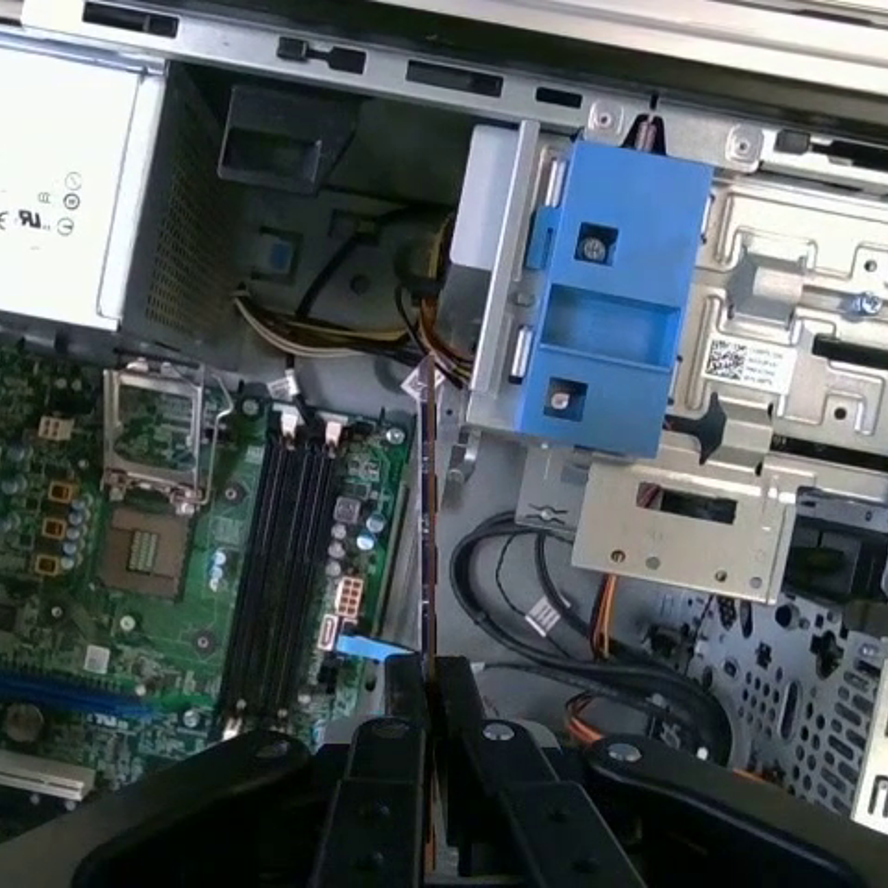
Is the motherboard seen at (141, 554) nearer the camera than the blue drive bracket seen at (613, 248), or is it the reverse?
Measured from the camera, the closer of the motherboard seen at (141, 554) and the blue drive bracket seen at (613, 248) is the blue drive bracket.
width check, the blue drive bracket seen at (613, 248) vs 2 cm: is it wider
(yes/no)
yes
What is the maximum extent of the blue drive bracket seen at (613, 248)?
The estimate for the length of the blue drive bracket seen at (613, 248) is 8.2 cm.
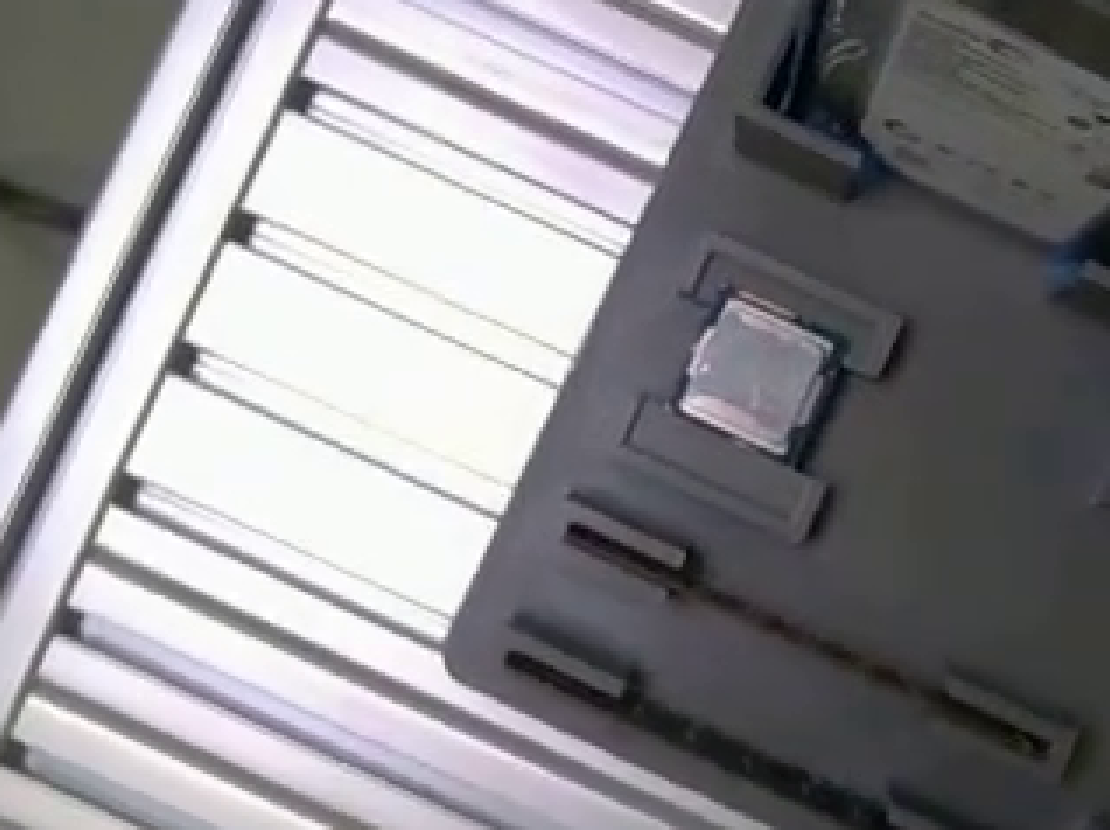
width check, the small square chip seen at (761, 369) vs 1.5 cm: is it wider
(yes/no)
yes
